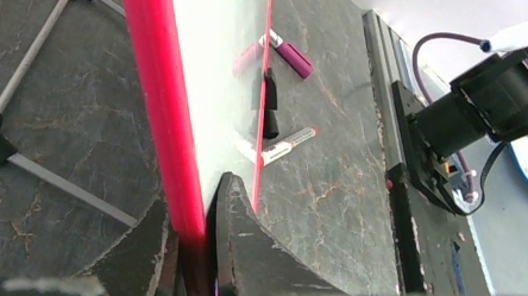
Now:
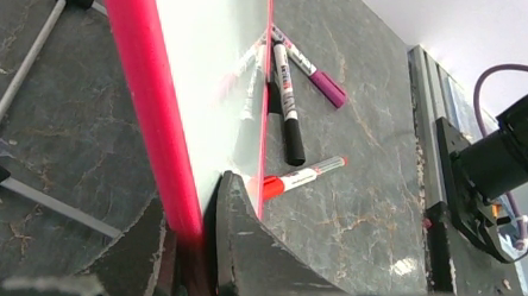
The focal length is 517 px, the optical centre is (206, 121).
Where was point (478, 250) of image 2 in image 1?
[435, 206]
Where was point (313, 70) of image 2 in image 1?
[280, 42]
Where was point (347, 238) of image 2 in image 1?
[322, 206]
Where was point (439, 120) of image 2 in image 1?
[394, 84]
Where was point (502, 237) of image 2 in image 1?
[454, 191]
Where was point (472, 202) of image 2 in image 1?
[428, 162]
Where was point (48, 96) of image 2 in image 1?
[32, 87]
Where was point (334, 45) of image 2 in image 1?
[296, 15]
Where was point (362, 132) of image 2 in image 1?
[327, 101]
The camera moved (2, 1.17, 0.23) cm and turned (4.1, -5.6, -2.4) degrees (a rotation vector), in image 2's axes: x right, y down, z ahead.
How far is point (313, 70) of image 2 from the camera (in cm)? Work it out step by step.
Match in image 1: (280, 42)
Lens distortion: small
With the camera's turn undone = (280, 42) rotated by (-4.1, 5.6, 2.4) degrees = (334, 83)
Parallax in x = 334 - 313 = 21 px
Pixels from centre = 334 - 206 = 128 px
Depth = (focal length * move right - pixels from centre * move ahead) / parallax = (517 * 2 - 128 * 0.23) / 21 = (1034 - 29.44) / 21 = 1004.56 / 21 = 47.8 cm
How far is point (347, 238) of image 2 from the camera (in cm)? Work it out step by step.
Match in image 1: (322, 206)
Lens distortion: small
With the camera's turn undone = (322, 206) rotated by (-4.1, 5.6, 2.4) degrees = (374, 254)
Parallax in x = 374 - 347 = 27 px
Pixels from centre = 374 - 206 = 168 px
Depth = (focal length * move right - pixels from centre * move ahead) / parallax = (517 * 2 - 168 * 0.23) / 27 = (1034 - 38.64) / 27 = 995.36 / 27 = 36.9 cm
